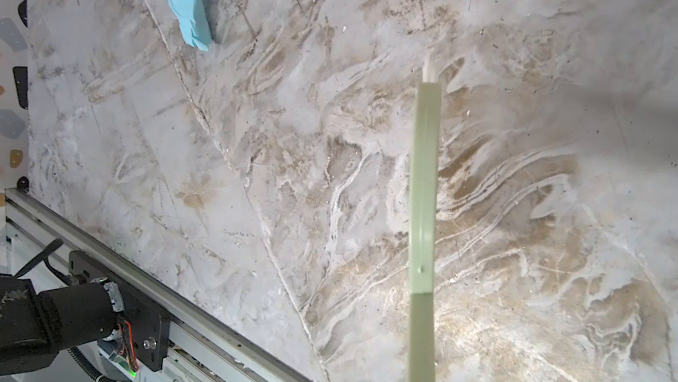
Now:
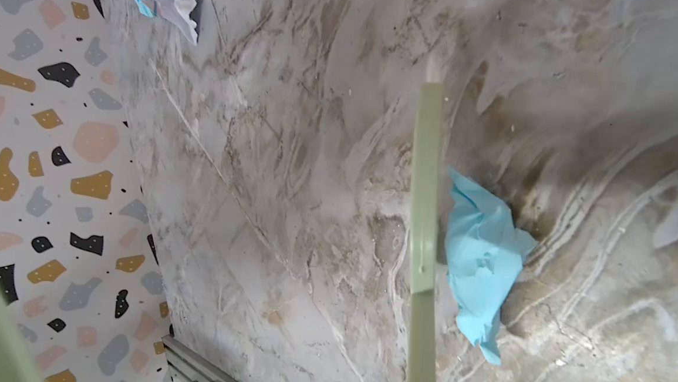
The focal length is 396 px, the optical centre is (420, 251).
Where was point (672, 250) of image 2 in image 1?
[539, 222]
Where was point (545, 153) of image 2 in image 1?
[484, 138]
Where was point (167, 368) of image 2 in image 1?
[3, 225]
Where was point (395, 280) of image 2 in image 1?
[340, 195]
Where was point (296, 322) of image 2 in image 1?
[220, 210]
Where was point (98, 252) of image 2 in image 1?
out of view
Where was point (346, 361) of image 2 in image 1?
[266, 254]
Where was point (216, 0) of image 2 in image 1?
out of view
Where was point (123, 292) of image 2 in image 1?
out of view
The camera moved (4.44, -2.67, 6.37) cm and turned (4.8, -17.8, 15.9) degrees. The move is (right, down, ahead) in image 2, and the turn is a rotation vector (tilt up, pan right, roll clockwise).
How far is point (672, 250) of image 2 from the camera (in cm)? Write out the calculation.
In image 1: (539, 222)
Lens distortion: small
Without the rotation = (539, 222) rotated by (-4.8, 17.8, -15.9) degrees = (679, 198)
Parallax in y = 198 − 250 = -52 px
Pixels from centre = 198 − 251 = -53 px
Depth = (focal length × move down − pixels from centre × move ahead) / parallax = (396 × (-2.67) − (-53) × 6.37) / (-52) = (-1057.32 − (-337.61)) / (-52) = -719.71 / (-52) = 13.8 cm
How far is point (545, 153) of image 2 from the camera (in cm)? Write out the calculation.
In image 1: (484, 138)
Lens distortion: small, but non-square pixels can throw off triangulation
Depth by eye ≈ 17.1 cm
